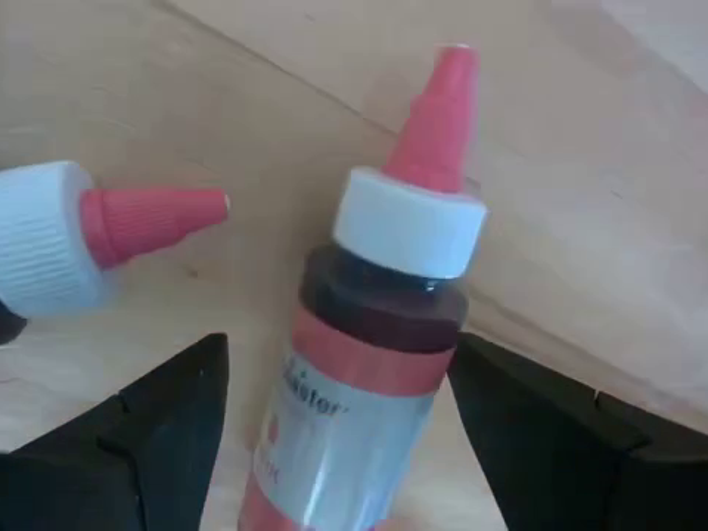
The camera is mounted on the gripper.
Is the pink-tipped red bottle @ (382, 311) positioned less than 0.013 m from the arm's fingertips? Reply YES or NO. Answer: NO
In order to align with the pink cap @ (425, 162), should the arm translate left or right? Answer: Right
